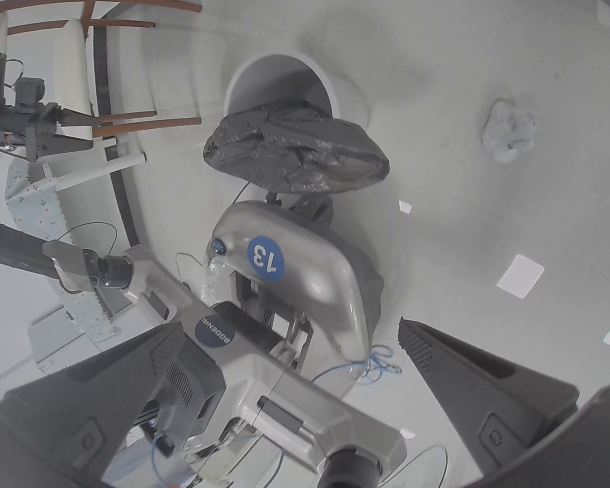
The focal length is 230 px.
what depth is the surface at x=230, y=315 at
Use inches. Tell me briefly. 20.7 inches or so.
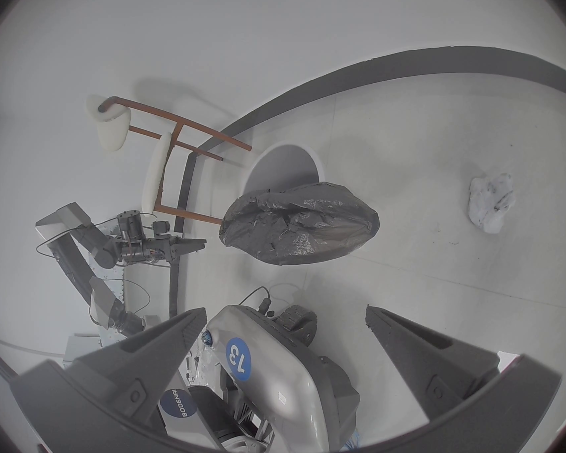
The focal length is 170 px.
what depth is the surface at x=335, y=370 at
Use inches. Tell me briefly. 12.2 inches or so.
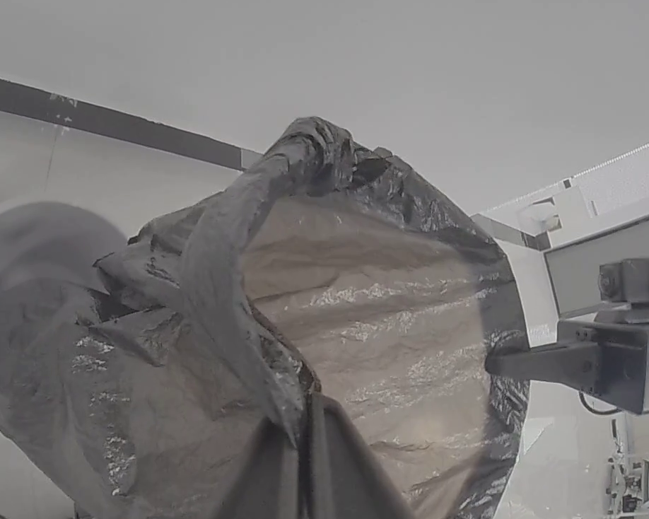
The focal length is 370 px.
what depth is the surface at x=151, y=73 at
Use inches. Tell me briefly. 19.2 inches or so.
